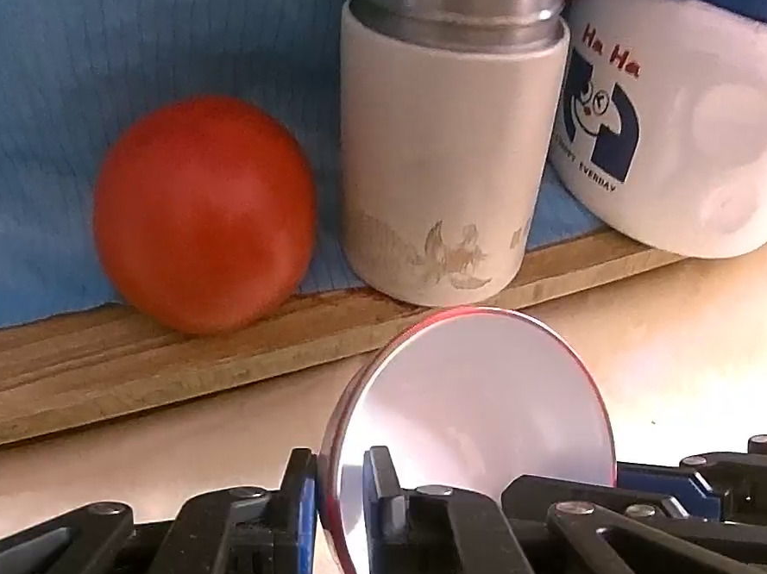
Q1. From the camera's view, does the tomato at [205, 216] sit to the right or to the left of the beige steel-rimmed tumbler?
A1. left

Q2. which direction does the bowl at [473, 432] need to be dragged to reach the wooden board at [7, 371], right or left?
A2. left

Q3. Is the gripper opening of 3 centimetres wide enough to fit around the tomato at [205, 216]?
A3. no

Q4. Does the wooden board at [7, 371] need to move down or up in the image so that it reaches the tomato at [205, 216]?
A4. up

